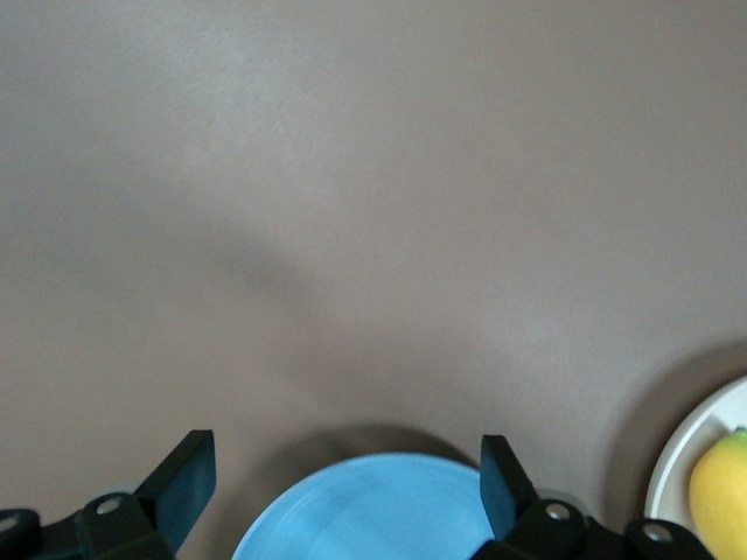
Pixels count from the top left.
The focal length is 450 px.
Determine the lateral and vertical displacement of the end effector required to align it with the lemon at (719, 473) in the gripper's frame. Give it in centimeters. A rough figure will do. It's 20 centimeters right and 5 centimeters down.
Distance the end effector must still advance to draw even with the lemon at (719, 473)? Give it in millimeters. The lemon at (719, 473) is 86 millimeters ahead.
